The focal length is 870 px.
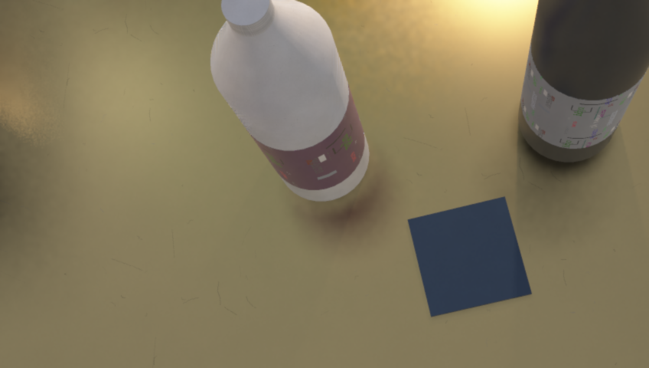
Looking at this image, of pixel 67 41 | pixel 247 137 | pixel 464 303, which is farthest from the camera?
pixel 67 41

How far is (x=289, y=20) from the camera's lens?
56.0 cm

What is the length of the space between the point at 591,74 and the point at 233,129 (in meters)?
0.37

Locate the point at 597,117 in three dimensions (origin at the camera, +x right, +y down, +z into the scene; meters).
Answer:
(0.212, -0.051, 0.677)

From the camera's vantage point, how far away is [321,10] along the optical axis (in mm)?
865

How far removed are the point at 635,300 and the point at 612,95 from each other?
206 millimetres

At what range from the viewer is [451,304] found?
76.4 centimetres

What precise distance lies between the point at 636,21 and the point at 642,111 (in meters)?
0.26

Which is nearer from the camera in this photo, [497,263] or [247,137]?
[497,263]

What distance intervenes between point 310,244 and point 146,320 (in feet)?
0.55

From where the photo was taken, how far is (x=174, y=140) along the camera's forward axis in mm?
851

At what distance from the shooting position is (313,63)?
578 millimetres

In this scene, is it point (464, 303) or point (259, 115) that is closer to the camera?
point (259, 115)

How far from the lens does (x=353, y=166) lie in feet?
2.50

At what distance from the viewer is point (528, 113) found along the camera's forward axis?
74.2 centimetres

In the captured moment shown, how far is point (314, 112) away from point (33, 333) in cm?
38.9

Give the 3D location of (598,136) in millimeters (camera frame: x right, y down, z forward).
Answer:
(228, -40, 726)

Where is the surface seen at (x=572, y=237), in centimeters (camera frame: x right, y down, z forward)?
(21.8, 4.7, 76.9)

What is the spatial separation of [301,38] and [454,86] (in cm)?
29.1

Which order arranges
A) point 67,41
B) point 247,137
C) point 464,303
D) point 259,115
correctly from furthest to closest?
point 67,41
point 247,137
point 464,303
point 259,115

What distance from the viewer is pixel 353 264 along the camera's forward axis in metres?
0.79

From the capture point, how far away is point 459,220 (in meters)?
0.78
